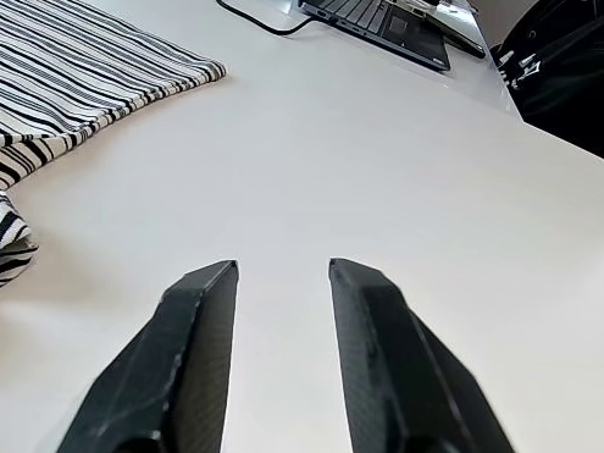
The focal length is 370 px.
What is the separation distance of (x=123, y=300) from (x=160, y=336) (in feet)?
0.336

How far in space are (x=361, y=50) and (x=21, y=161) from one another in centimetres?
45.2

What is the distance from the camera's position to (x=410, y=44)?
0.598 metres

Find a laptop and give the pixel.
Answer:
(381, 6)

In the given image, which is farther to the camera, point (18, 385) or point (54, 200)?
point (54, 200)

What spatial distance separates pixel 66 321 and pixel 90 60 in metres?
0.225

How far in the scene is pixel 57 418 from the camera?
0.115 meters

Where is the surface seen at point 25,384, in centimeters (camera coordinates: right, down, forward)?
(-9.3, 5.3, 11.9)

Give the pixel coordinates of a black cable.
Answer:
(281, 32)

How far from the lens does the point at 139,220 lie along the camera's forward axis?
0.611 feet

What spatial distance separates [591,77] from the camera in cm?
64.5

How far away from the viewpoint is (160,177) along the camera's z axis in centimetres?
21.4

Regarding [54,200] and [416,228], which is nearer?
[54,200]

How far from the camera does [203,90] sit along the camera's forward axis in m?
0.303

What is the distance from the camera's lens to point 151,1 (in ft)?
1.298

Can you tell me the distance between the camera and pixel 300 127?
1.026 ft

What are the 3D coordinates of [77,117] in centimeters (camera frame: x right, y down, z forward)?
(-13.6, -6.6, 22.4)

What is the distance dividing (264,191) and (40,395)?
0.156 metres
